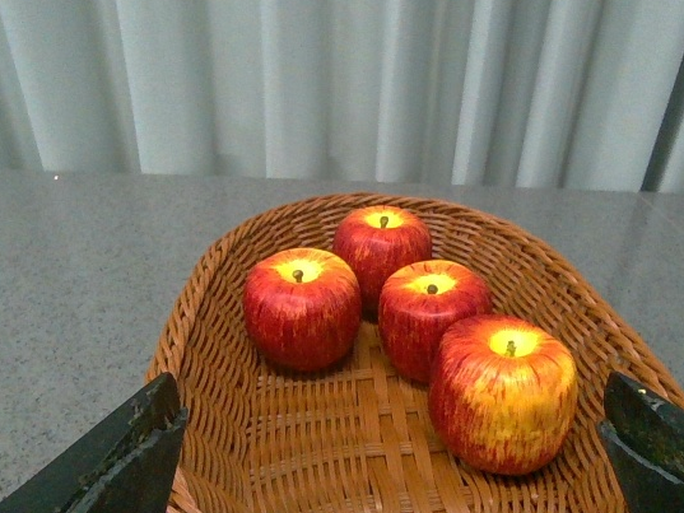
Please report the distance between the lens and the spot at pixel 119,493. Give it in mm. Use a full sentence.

Looking through the camera, the spot at pixel 119,493 is about 73 mm away.

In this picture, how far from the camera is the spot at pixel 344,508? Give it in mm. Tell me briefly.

The depth of the spot at pixel 344,508 is 225 mm.

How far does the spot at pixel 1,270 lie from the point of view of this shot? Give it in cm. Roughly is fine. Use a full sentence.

From the viewpoint of this photo, the spot at pixel 1,270 is 44 cm away.

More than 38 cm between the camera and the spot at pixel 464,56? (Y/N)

Y

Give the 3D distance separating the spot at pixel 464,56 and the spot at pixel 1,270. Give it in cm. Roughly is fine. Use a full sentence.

The estimated distance from the spot at pixel 1,270 to the spot at pixel 464,56 is 53 cm.

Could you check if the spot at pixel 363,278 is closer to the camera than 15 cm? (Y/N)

N

